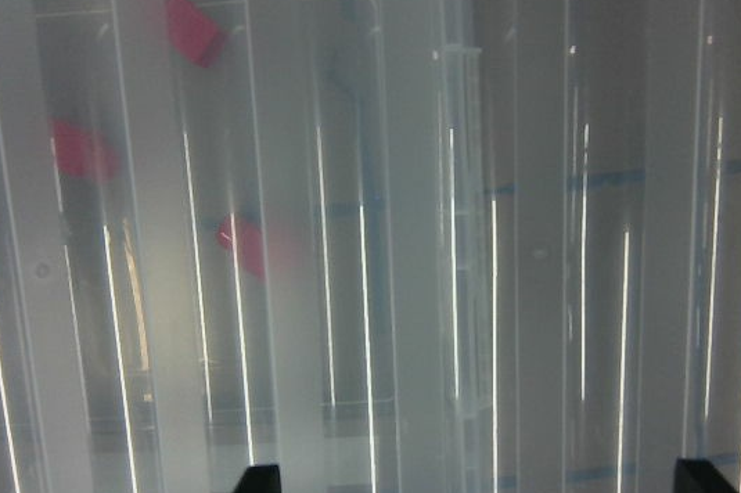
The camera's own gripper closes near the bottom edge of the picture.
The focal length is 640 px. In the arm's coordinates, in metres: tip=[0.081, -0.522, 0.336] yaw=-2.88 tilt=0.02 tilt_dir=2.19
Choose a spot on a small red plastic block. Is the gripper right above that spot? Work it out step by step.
Small red plastic block: at (194, 33)
Going straight down, the gripper lands at: (449, 325)
Gap right in the picture ≈ -0.118 m
Gap up in the picture ≈ 0.143 m
Picture right, in the arm's axes = (cos(yaw), sin(yaw)) = (cos(-2.88), sin(-2.88)) = (-0.966, -0.259)
Picture up, in the arm's axes = (-sin(yaw), cos(yaw)) = (0.259, -0.966)
Move = gap right × picture right + gap up × picture up = -0.118 × (-0.966, -0.259) + 0.143 × (0.259, -0.966) = (0.151, -0.108) m
Target = tip + move = (0.081, -0.522) + (0.151, -0.108) = (0.232, -0.630) m
Length of the move = √(0.151² + (-0.108)²) = 0.186 m
Lined up (within 0.02 m)? 0.186 ≥ 0.02, so no
